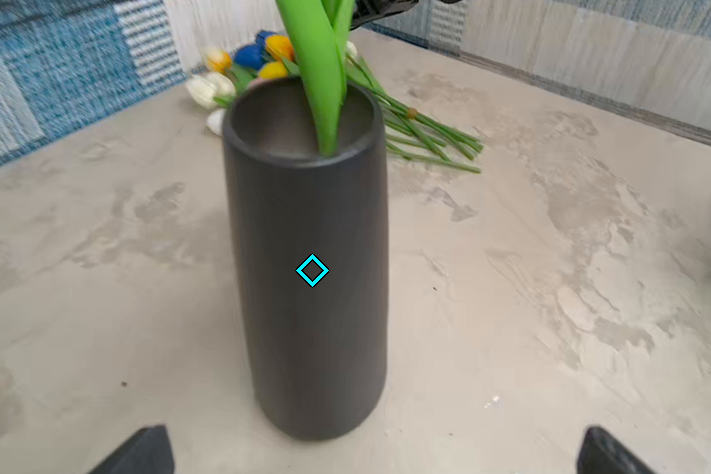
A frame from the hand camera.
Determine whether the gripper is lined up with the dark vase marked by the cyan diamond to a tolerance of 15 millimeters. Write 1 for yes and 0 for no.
0
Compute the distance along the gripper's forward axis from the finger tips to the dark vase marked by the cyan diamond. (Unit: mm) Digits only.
95
